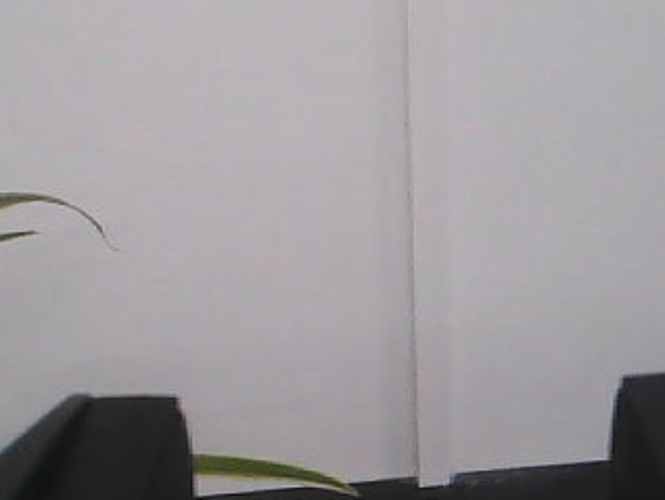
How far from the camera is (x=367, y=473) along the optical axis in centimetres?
78.6

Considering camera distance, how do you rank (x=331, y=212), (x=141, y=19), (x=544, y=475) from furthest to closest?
1. (x=544, y=475)
2. (x=331, y=212)
3. (x=141, y=19)

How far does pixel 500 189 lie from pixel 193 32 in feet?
0.770

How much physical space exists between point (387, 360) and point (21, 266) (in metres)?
0.261

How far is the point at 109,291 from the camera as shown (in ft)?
2.361

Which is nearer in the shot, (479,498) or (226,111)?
(226,111)

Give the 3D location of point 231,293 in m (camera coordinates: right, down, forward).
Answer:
(-0.070, 0.030, 0.727)

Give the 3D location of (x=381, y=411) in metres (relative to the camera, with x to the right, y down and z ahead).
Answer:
(0.037, 0.119, 0.768)

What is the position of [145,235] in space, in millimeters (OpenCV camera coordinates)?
(-125, -10, 708)

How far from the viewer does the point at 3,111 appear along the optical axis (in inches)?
26.52

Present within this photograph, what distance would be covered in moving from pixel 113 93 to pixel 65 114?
3.4 centimetres

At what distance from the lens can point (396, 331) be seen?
746 millimetres

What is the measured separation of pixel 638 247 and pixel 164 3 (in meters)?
0.372

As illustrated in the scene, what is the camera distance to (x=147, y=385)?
0.750 m

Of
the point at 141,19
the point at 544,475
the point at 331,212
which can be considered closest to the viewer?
the point at 141,19

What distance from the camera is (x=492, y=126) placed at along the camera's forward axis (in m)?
0.700

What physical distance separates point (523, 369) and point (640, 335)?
3.57 inches

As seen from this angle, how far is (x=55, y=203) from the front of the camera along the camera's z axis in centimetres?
69.6

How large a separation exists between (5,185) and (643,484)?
0.641 metres

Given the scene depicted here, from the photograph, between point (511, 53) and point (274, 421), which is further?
point (274, 421)

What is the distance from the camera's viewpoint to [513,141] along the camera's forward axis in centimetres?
70.5

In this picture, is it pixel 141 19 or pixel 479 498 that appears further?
pixel 479 498

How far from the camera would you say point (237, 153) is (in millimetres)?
693
